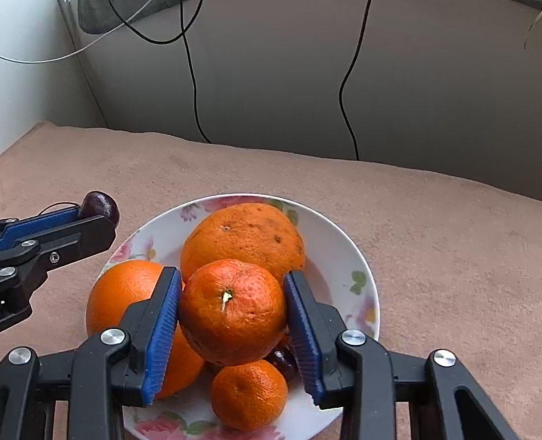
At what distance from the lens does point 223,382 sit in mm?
133

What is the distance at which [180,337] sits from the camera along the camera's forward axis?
0.138 m

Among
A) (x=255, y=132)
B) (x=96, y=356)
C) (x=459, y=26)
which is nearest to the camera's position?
(x=96, y=356)

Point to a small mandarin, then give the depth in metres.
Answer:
(249, 396), 0.127 metres

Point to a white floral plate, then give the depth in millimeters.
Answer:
(349, 278), 186 millimeters

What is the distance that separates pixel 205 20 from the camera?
1.145 ft

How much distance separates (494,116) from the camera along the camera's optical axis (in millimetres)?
317

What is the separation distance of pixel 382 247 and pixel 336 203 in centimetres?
5.5

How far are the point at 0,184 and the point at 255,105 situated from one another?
15.45 inches

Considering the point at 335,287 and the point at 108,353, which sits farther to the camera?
the point at 335,287

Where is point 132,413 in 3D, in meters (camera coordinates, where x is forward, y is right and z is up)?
(0.135, -0.070, -0.107)

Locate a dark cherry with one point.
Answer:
(282, 362)

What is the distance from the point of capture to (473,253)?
0.701 ft

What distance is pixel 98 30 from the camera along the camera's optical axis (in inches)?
15.77

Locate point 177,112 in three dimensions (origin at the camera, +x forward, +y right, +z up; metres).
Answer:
(0.482, -0.152, 0.177)

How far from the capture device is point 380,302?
0.199 metres

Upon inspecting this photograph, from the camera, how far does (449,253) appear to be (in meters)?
0.217

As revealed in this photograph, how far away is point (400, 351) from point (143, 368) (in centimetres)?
16.3

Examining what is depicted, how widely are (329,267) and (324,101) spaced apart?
265 millimetres

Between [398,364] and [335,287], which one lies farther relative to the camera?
[335,287]
